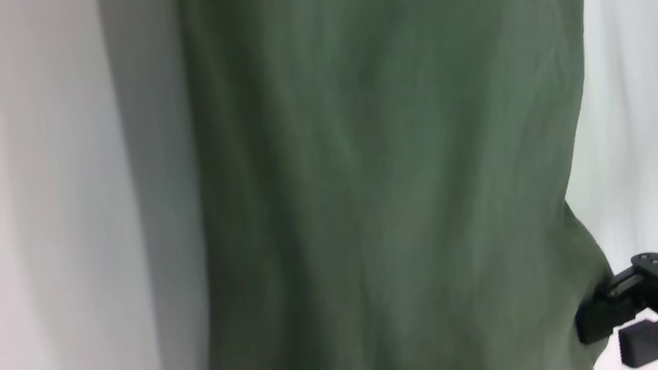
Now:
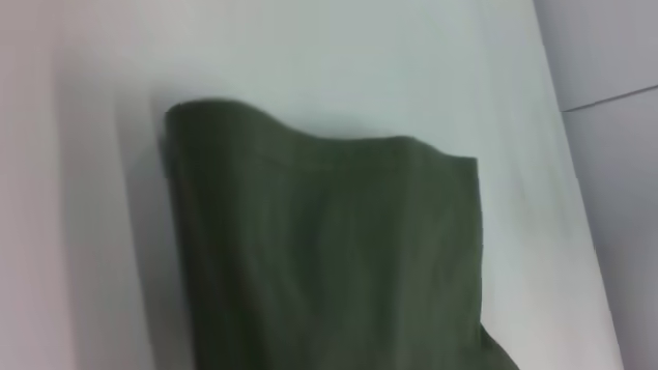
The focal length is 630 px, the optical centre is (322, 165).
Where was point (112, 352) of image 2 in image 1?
[84, 202]
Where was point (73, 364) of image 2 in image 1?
[20, 213]
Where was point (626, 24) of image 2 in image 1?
out of view
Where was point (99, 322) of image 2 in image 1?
[63, 158]
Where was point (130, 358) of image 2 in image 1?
[111, 211]
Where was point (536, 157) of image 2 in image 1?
[634, 14]
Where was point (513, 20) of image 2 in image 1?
out of view
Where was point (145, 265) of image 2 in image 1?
[135, 85]
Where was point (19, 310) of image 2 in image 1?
out of view
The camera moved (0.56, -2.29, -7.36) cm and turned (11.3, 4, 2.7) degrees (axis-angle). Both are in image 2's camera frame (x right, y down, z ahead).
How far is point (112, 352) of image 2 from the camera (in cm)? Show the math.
Same point in image 1: (84, 202)
Lens distortion: small
Corrected for the turn = (84, 202) rotated by (-11.3, -4, -2.7) degrees = (28, 346)
Parallax in x = 28 - 112 = -84 px
Pixels from centre = 28 - 322 = -294 px
Depth = (focal length * move right - pixels from centre * move ahead) / parallax = (630 * 0.56 - (-294) * (-7.36)) / (-84) = (352.8 - 2163.84) / (-84) = -1811.04 / (-84) = 21.6 cm
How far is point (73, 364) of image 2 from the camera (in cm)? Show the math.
Same point in image 1: (20, 213)
Lens distortion: small
Corrected for the turn = (20, 213) rotated by (-11.3, -4, -2.7) degrees = (-43, 363)
Parallax in x = -43 - 73 = -116 px
Pixels from centre = -43 - 322 = -365 px
Depth = (focal length * move right - pixels from centre * move ahead) / parallax = (630 * 0.56 - (-365) * (-7.36)) / (-116) = (352.8 - 2686.4) / (-116) = -2333.6 / (-116) = 20.1 cm
